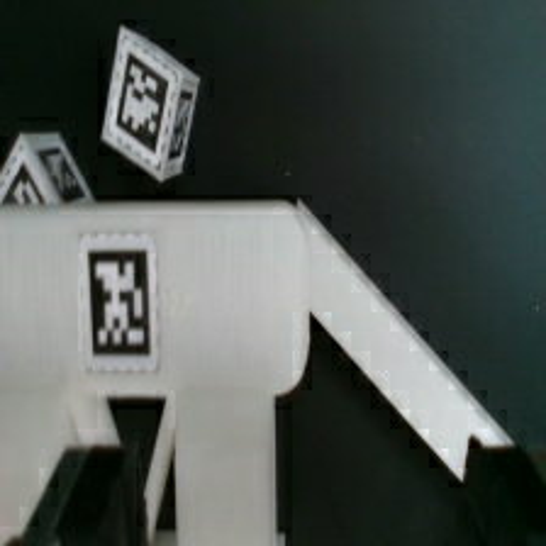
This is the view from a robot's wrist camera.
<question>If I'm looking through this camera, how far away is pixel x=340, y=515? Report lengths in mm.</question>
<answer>Approx. 228 mm</answer>
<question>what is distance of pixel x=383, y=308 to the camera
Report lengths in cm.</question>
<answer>Approx. 18.1 cm</answer>
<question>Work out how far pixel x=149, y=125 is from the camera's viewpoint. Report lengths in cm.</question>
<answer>Approx. 17.9 cm</answer>
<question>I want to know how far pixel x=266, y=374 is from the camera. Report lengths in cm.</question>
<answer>Approx. 12.1 cm</answer>
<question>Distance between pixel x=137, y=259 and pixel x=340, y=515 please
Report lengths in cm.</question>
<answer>Approx. 15.8 cm</answer>
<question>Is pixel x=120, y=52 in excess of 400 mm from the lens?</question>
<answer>No</answer>
